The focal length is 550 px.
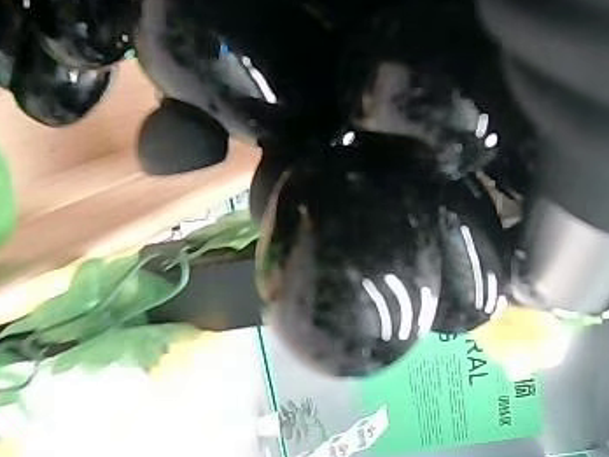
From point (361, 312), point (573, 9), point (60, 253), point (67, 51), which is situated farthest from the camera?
point (60, 253)

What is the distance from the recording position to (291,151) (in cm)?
8.9

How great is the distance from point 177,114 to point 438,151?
4.8 centimetres

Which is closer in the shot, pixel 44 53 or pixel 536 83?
pixel 536 83

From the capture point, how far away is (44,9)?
0.108 meters

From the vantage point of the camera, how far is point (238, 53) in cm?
8.0

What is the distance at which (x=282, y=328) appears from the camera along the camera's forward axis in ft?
0.260

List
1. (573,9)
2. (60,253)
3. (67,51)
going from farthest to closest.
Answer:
(60,253), (67,51), (573,9)

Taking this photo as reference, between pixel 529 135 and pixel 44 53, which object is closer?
pixel 529 135

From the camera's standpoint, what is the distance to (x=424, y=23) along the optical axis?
75 millimetres

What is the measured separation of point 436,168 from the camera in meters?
0.079

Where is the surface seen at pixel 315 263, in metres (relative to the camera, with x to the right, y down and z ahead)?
(0.002, 0.005, 0.074)

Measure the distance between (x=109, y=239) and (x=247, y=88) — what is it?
0.450ft

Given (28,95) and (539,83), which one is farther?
(28,95)

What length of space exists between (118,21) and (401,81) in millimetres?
62

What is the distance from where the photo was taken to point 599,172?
6.3 centimetres

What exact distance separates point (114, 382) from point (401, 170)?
190 mm

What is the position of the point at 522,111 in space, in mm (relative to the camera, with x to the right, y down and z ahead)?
(28, -15, 70)

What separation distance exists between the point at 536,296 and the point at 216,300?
0.157m

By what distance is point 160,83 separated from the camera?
3.56 inches

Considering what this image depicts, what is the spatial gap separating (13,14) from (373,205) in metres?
0.079

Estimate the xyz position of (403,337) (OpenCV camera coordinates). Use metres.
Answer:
(0.014, 0.015, 0.074)

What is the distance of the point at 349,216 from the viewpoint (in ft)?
0.242
